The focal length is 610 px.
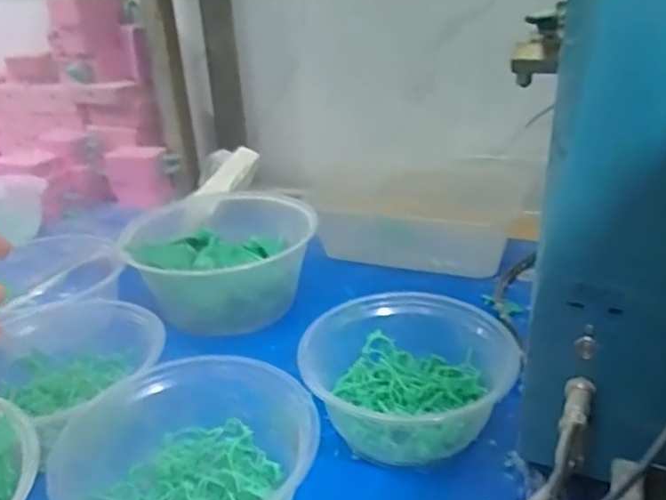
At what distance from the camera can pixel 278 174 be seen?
0.840 meters

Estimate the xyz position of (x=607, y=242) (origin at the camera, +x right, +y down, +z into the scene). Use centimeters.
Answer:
(12.7, -0.3, 27.8)

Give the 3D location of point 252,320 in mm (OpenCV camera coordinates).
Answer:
(-68, 59, 514)

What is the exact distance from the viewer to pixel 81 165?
818 mm

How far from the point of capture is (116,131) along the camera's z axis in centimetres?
82.6

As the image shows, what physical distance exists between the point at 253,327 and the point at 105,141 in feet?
1.440

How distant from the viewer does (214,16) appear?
0.754 meters

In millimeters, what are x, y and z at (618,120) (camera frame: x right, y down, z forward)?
(121, -55, 256)

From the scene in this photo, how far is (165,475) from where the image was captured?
352 mm

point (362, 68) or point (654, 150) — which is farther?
point (362, 68)

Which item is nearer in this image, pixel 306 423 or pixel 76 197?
pixel 306 423

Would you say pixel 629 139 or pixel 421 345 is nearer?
pixel 629 139

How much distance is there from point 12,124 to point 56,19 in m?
0.197

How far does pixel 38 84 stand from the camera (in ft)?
2.869

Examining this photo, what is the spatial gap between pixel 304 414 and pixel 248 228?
31.0 centimetres

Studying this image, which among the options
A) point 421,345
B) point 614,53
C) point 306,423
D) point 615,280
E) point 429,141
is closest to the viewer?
point 614,53

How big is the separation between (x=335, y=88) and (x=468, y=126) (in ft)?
0.584

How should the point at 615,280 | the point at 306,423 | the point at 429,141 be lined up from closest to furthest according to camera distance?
the point at 615,280
the point at 306,423
the point at 429,141

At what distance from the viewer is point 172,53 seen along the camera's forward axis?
0.765 metres

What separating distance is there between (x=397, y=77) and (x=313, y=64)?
0.365 ft

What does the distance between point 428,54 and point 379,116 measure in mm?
97

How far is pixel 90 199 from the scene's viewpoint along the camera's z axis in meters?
0.818

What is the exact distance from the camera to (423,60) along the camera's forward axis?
72.5 centimetres
